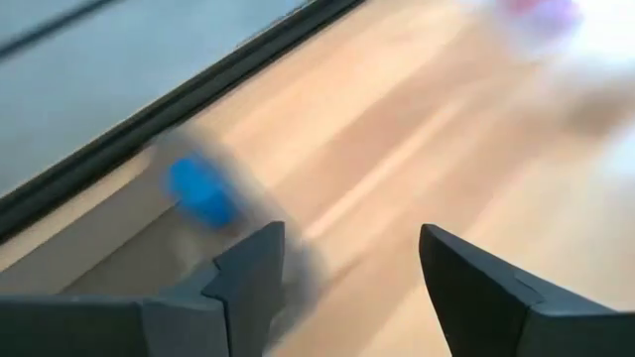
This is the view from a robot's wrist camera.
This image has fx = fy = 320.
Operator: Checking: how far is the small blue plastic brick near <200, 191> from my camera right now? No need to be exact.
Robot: Roughly 23 cm.
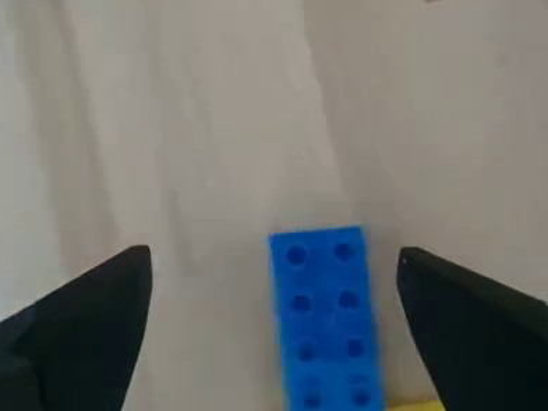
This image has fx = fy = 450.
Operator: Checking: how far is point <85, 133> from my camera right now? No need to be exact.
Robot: Roughly 18 cm.
